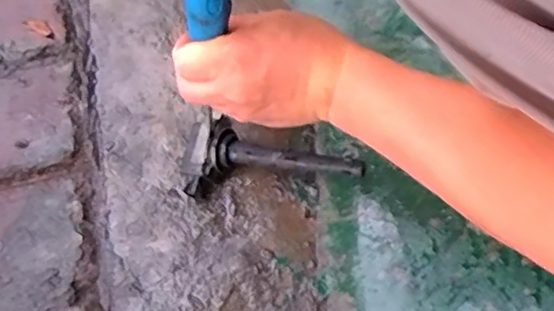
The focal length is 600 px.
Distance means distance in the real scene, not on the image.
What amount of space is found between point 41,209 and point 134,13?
0.214 metres

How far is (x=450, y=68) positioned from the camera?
1.768 feet

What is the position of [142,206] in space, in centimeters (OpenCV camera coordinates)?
(-12.3, 4.7, 54.5)

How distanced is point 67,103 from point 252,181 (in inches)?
7.69

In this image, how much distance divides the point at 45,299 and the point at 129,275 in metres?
0.075

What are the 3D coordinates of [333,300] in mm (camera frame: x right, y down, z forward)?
(48, 124, 522)

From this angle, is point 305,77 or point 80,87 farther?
point 80,87

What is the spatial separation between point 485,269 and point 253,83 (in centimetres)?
25.6

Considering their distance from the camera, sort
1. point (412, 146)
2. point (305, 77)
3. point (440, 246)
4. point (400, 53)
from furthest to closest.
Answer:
point (400, 53) > point (440, 246) > point (305, 77) > point (412, 146)

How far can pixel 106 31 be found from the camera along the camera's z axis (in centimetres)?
59.4

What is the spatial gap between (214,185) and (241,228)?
0.047 metres

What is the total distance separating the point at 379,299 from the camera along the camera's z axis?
50.9 centimetres

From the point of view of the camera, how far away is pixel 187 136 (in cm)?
56.3

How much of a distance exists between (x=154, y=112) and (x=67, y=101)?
87mm

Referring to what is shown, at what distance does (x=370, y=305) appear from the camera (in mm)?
510

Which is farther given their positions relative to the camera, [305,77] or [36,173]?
[36,173]

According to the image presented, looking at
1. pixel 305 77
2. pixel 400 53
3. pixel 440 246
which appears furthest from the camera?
pixel 400 53

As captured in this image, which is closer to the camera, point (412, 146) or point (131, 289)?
point (412, 146)

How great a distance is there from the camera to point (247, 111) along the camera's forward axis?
396 millimetres

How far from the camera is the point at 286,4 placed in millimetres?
595

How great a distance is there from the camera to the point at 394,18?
56.6 cm

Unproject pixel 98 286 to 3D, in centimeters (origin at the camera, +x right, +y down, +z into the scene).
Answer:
(-15.7, 11.5, 52.6)

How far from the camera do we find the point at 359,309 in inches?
20.22
